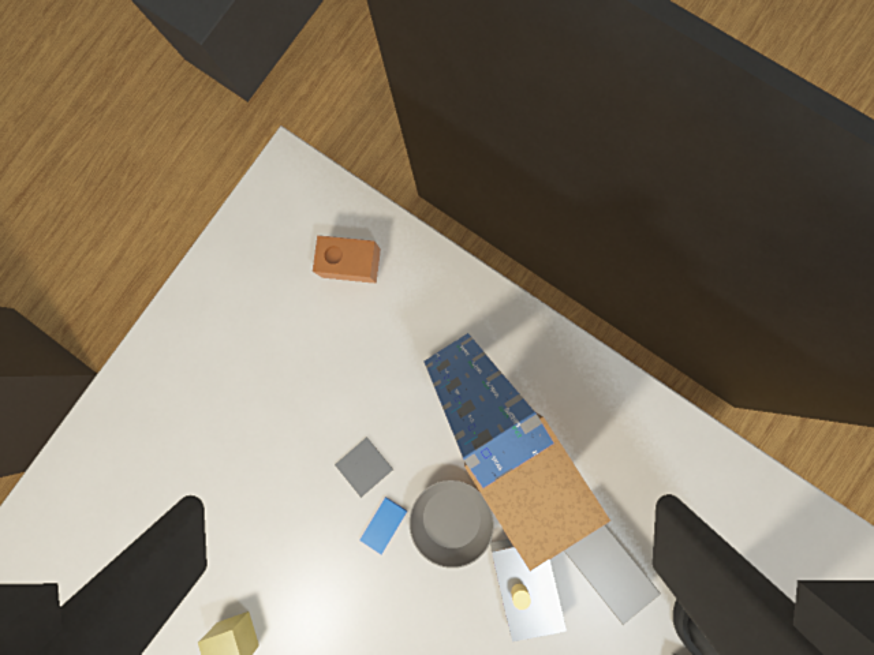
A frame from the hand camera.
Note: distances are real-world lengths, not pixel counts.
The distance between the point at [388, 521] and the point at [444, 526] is 7.0 cm.
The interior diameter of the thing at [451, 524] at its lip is 9.8 cm.
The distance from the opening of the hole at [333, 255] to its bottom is 0.7 cm.
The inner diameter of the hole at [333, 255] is 2.3 cm.
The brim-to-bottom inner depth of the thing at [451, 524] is 2.1 cm.
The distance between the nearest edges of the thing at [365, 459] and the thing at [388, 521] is 1.8 cm.
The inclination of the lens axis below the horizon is 84 degrees.
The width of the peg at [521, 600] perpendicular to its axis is 2.1 cm.
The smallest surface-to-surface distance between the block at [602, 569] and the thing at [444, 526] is 6.9 cm.
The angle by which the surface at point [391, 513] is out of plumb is 89 degrees.
